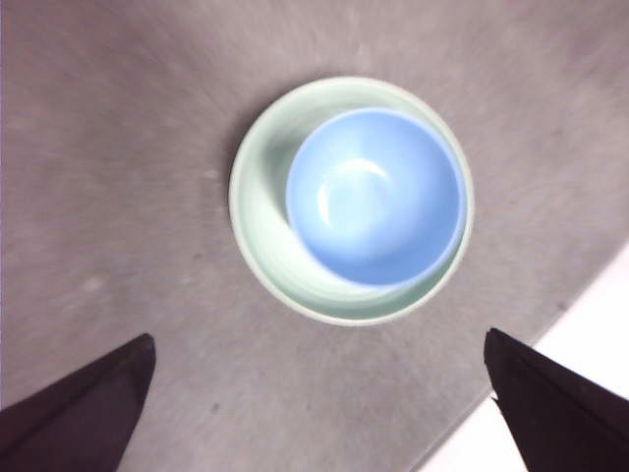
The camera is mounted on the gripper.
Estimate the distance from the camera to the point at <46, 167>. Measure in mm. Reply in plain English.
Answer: The distance from the camera to the point at <46, 167> is 356 mm.
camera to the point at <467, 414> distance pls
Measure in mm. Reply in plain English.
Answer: Measured from the camera, the point at <467, 414> is 395 mm away.
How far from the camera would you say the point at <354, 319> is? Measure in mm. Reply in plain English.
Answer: The distance from the camera to the point at <354, 319> is 369 mm.
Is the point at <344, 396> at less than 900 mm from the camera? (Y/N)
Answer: Y.
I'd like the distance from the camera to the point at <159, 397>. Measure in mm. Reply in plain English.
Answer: The image puts the point at <159, 397> at a depth of 354 mm.
